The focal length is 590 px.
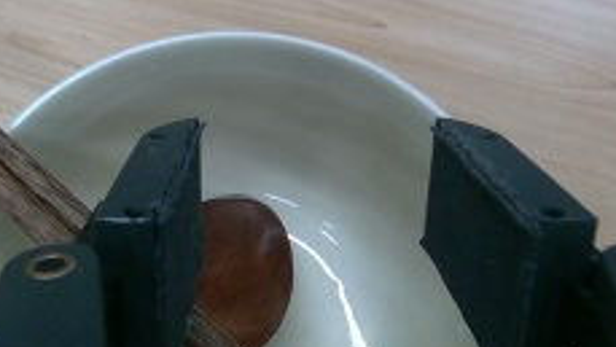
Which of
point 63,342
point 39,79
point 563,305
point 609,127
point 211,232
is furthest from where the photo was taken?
point 609,127

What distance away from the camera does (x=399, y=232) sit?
0.162 m

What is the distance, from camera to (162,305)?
72 millimetres

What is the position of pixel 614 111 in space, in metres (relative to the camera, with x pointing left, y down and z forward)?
(-0.120, -0.025, 0.237)

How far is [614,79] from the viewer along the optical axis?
24.6 cm

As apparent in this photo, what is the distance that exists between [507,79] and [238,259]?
0.458 feet

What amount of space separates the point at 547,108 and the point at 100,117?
17.2cm

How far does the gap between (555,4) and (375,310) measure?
17.3 cm

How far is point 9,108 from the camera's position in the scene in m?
0.205

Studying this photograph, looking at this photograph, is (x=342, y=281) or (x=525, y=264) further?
(x=342, y=281)

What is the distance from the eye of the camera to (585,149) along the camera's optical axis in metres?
0.226

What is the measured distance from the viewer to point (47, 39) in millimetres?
222

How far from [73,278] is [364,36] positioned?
0.642ft

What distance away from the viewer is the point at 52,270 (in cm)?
6.7

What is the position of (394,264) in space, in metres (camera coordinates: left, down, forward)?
(-0.023, 0.025, 0.166)

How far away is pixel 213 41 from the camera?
0.471 feet

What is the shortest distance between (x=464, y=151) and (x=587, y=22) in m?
0.203

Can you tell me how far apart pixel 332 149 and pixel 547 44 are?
0.137m

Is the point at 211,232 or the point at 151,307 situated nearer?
the point at 151,307

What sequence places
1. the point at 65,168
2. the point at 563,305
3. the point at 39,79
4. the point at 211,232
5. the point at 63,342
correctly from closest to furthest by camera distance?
the point at 63,342 < the point at 563,305 < the point at 65,168 < the point at 211,232 < the point at 39,79

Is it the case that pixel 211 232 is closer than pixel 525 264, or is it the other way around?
pixel 525 264

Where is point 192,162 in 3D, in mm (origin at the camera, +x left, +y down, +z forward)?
(18, -2, 89)

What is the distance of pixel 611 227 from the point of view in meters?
0.212
